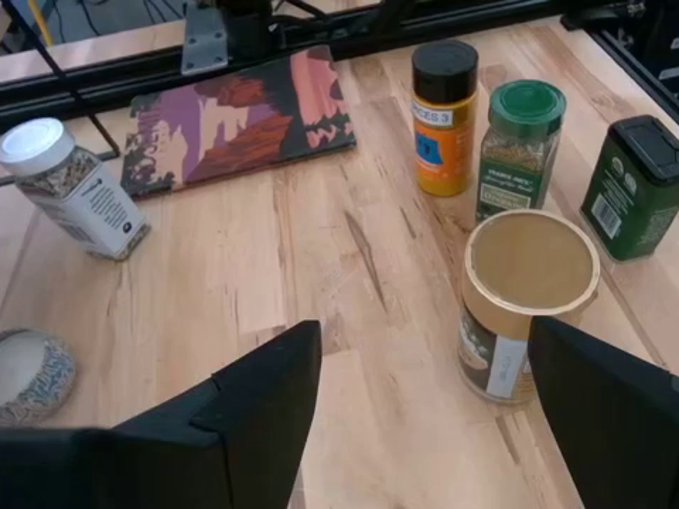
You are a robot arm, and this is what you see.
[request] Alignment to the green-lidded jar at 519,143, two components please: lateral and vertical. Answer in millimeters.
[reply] 67 mm to the right / 27 mm up
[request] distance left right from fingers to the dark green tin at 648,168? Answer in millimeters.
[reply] 140 mm to the right
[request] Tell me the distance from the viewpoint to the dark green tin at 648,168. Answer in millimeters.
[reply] 266 mm
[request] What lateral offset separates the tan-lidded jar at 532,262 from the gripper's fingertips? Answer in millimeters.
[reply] 55 mm to the right
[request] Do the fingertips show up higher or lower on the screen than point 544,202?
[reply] Lower
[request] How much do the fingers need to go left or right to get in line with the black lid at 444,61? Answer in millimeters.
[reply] 25 mm to the right
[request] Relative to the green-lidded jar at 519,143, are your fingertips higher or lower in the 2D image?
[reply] Lower
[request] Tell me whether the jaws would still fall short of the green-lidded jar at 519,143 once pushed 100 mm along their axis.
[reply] Yes
